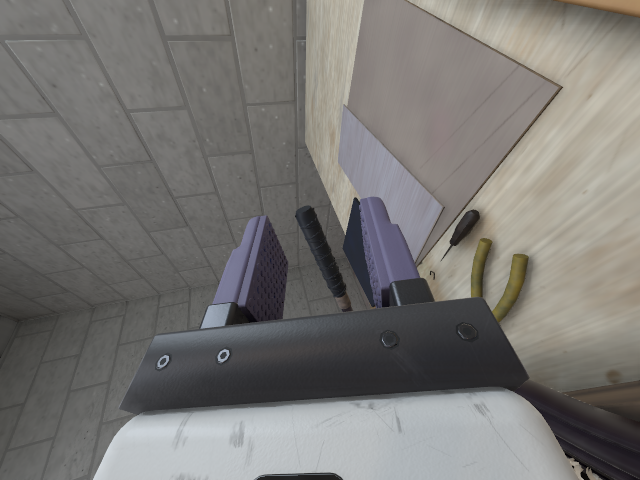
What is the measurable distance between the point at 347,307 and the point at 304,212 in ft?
0.480

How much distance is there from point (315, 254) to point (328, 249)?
0.053 ft

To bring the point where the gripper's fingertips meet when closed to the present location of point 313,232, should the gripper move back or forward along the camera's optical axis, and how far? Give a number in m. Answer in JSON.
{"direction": "forward", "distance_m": 0.134}

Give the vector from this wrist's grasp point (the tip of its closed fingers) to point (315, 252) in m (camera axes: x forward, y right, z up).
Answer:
(0.148, -0.005, -0.017)

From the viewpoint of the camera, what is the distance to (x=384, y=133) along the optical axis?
1.566 feet

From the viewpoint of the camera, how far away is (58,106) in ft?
2.900

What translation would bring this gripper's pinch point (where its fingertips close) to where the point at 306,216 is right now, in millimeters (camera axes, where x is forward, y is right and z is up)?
(125, -14, 22)

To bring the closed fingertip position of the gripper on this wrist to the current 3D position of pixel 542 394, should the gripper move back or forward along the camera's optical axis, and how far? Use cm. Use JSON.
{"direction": "forward", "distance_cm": 4.8}

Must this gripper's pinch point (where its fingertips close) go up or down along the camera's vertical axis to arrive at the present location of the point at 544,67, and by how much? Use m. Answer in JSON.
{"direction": "up", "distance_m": 0.149}

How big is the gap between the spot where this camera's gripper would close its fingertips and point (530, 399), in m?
0.203

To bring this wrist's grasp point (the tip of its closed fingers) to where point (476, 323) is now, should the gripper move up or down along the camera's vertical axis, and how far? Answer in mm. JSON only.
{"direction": "down", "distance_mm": 23}

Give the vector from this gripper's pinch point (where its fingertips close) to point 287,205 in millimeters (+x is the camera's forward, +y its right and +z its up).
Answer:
(1428, -209, 219)

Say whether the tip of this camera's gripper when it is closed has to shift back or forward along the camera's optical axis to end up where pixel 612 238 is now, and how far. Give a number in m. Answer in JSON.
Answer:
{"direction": "forward", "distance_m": 0.059}

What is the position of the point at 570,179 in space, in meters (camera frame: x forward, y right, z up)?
(0.209, 0.216, 0.052)

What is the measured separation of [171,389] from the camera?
0.061 meters

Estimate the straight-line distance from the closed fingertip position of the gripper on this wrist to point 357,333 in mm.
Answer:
75

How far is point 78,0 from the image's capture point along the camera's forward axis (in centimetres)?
71.3

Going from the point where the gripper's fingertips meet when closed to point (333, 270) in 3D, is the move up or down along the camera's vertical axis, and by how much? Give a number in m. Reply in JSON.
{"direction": "down", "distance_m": 0.040}

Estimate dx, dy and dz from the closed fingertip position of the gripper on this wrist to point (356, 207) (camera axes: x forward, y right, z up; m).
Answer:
(0.540, 0.101, 0.087)
